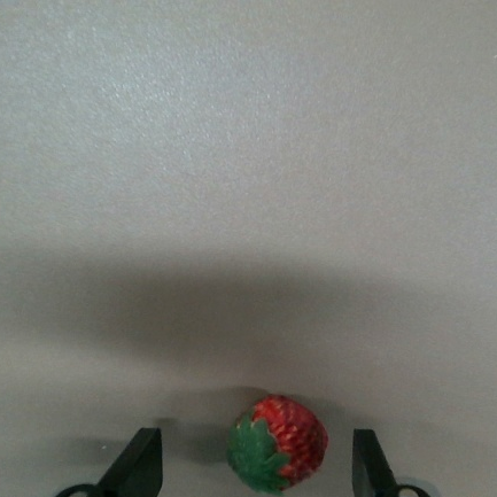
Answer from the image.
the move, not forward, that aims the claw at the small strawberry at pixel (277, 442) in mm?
right: 8 millimeters, up: 12 millimeters

